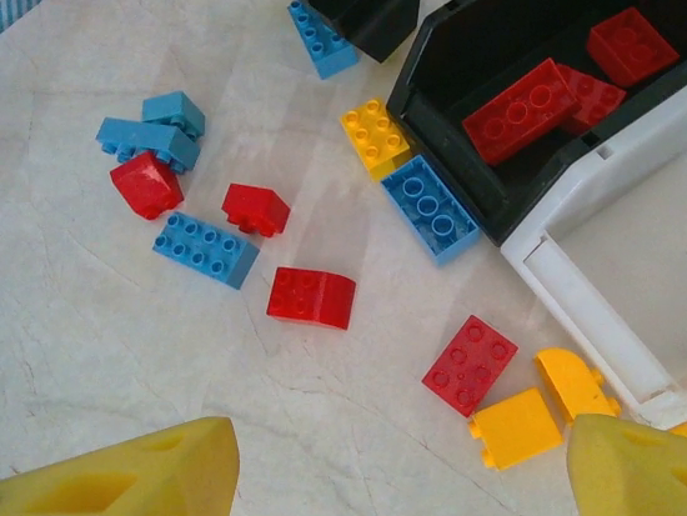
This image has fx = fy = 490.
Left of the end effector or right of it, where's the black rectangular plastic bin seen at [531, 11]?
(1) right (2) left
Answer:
1
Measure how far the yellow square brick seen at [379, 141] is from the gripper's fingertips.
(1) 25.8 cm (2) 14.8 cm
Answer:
1
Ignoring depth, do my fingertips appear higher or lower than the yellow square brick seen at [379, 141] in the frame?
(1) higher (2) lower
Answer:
2
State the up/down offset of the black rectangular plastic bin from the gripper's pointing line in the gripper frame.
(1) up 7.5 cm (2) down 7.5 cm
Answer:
1
